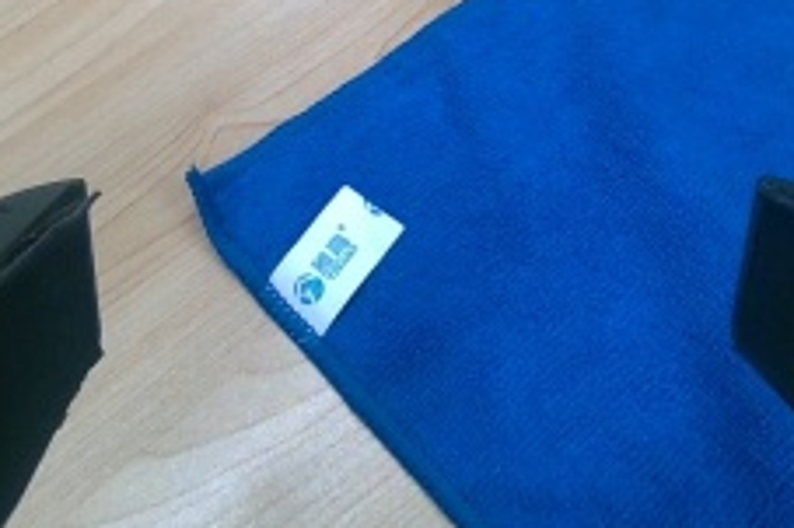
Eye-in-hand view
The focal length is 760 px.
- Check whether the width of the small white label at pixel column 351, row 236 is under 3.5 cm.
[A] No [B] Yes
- [B] Yes
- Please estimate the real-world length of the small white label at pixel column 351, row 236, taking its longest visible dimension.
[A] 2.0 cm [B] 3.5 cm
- [B] 3.5 cm
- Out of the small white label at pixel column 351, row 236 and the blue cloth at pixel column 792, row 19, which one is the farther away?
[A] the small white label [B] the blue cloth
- [B] the blue cloth
